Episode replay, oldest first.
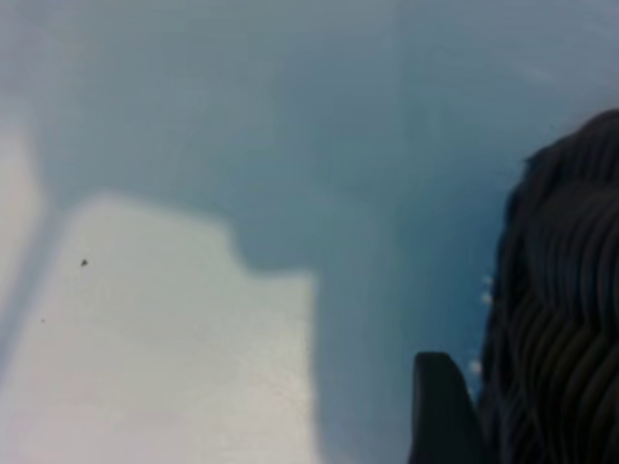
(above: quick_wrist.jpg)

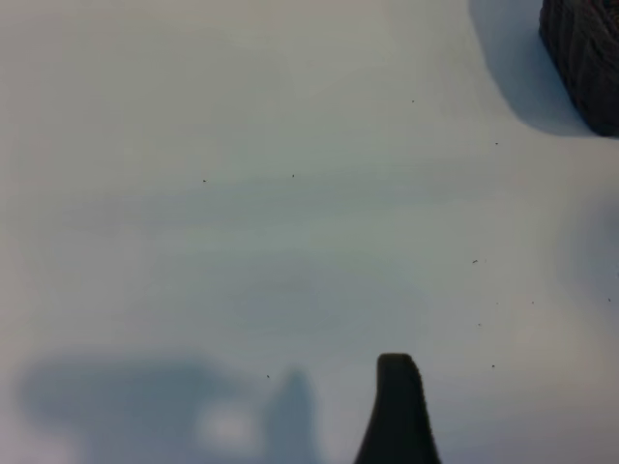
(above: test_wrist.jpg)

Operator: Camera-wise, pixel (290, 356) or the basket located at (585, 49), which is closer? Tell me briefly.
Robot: Pixel (290, 356) is nearer.
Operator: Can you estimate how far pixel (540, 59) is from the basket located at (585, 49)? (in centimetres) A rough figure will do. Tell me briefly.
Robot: 6 cm or so.
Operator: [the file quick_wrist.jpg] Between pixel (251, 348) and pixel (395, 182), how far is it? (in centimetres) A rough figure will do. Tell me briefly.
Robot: 7 cm
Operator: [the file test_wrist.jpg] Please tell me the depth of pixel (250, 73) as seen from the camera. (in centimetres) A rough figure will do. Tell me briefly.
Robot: 41 cm, roughly.
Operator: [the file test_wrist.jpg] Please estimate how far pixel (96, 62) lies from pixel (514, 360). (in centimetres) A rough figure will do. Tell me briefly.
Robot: roughly 39 cm
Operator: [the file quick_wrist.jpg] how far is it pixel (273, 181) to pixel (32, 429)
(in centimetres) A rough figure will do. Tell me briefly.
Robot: roughly 10 cm
